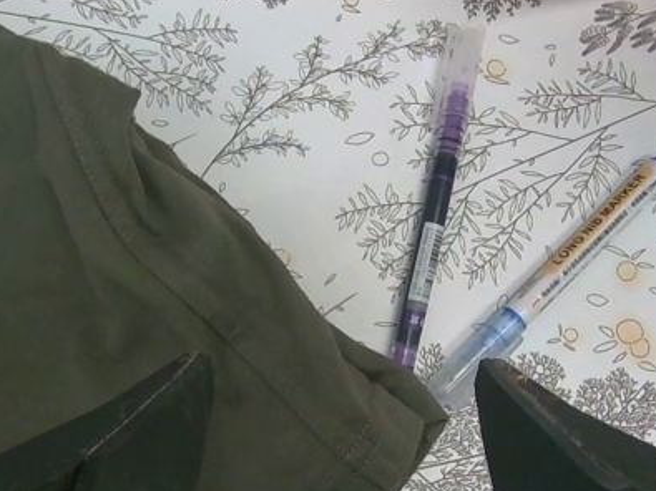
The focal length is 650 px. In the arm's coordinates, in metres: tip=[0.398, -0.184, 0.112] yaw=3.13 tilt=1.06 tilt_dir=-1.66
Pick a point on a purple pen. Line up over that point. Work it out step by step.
Purple pen: pixel (464, 47)
Where the gripper would land: (321, 381)
Error right in the picture ~ 0.057 m
Error up in the picture ~ 0.132 m
Picture right, in the arm's axes = (cos(yaw), sin(yaw)) = (cos(3.13), sin(3.13)) = (-1.000, 0.012)
Picture up, in the arm's axes = (-sin(yaw), cos(yaw)) = (-0.012, -1.000)
Move = error right * picture right + error up * picture up = 0.057 * (-1.000, 0.012) + 0.132 * (-0.012, -1.000) = (-0.059, -0.131) m
Goal = tip + move = (0.398, -0.184) + (-0.059, -0.131) = (0.339, -0.315) m
Length of the move = sqrt((-0.059)**2 + (-0.131)**2) = 0.144 m
Lined up to begin with (within 0.02 m)? 0.144 >= 0.02, so no
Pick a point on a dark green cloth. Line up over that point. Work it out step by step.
Dark green cloth: pixel (32, 254)
Where the gripper would land: (321, 381)
Error right in the picture ~ -0.091 m
Error up in the picture ~ 0.039 m
Picture right, in the arm's axes = (cos(yaw), sin(yaw)) = (cos(3.13), sin(3.13)) = (-1.000, 0.012)
Picture up, in the arm's axes = (-sin(yaw), cos(yaw)) = (-0.012, -1.000)
Move = error right * picture right + error up * picture up = -0.091 * (-1.000, 0.012) + 0.039 * (-0.012, -1.000) = (0.091, -0.040) m
Goal = tip + move = (0.398, -0.184) + (0.091, -0.040) = (0.489, -0.224) m
Length of the move = sqrt(0.091**2 + (-0.040)**2) = 0.099 m
Lined up to begin with (within 0.02 m)? 0.099 >= 0.02, so no
